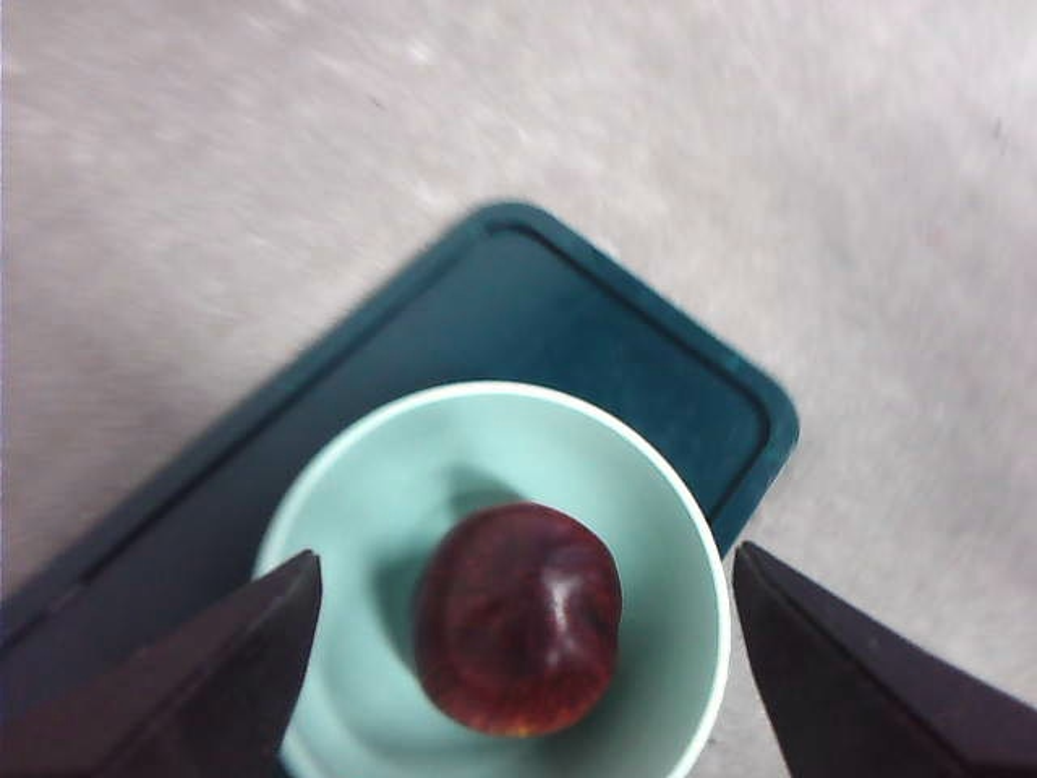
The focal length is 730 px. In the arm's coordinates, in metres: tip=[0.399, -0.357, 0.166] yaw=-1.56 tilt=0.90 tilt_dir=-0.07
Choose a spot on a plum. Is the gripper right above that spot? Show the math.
Plum: pixel (519, 641)
Where the gripper would land: (505, 657)
Error right in the picture ≈ 0.004 m
Error up in the picture ≈ 0.004 m
Picture right, in the arm's axes = (cos(yaw), sin(yaw)) = (cos(-1.56), sin(-1.56)) = (0.011, -1.000)
Picture up, in the arm's axes = (-sin(yaw), cos(yaw)) = (1.000, 0.011)
Move = error right * picture right + error up * picture up = 0.004 * (0.011, -1.000) + 0.004 * (1.000, 0.011) = (0.004, -0.004) m
New position = tip + move = (0.399, -0.357) + (0.004, -0.004) = (0.403, -0.361) m
Length of the move = sqrt(0.004^2 + (-0.004)^2) = 0.006 m
Lined up (within 0.02 m)? 0.006 < 0.02, so yes
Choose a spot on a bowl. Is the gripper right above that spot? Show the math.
Bowl: pixel (650, 535)
Where the gripper would land: (505, 657)
Error right in the picture ≈ 0.044 m
Error up in the picture ≈ 0.039 m
Picture right, in the arm's axes = (cos(yaw), sin(yaw)) = (cos(-1.56), sin(-1.56)) = (0.011, -1.000)
Picture up, in the arm's axes = (-sin(yaw), cos(yaw)) = (1.000, 0.011)
Move = error right * picture right + error up * picture up = 0.044 * (0.011, -1.000) + 0.039 * (1.000, 0.011) = (0.039, -0.044) m
New position = tip + move = (0.399, -0.357) + (0.039, -0.044) = (0.438, -0.401) m
Length of the move = sqrt(0.039^2 + (-0.044)^2) = 0.059 m
Lined up (within 0.02 m)? 0.059 >= 0.02, so no
